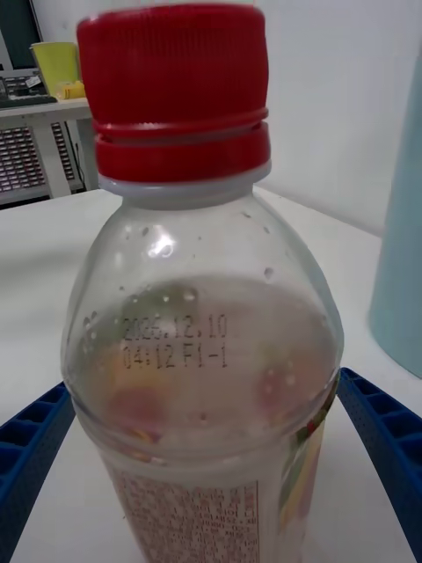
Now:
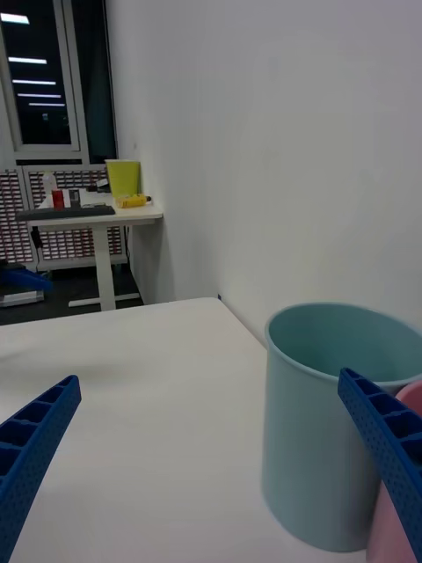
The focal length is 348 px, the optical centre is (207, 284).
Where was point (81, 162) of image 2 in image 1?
[2, 68]
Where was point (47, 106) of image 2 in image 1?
out of view
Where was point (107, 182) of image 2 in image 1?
[40, 79]
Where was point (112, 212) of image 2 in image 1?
[54, 100]
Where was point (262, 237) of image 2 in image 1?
[281, 40]
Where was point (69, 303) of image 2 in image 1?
hidden
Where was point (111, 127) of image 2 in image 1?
[29, 16]
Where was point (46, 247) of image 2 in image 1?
out of view
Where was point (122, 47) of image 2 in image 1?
out of view
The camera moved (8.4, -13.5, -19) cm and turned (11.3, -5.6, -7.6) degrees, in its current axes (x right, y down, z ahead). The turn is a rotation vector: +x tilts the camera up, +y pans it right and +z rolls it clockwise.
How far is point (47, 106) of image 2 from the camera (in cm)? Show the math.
Same point in image 1: out of view, so can't triangulate
Depth by eye ~ 306.2 cm
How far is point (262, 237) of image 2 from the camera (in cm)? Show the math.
Same point in image 1: (281, 40)
Lens distortion: too large to triangulate
Depth by eye ~ 73.6 cm
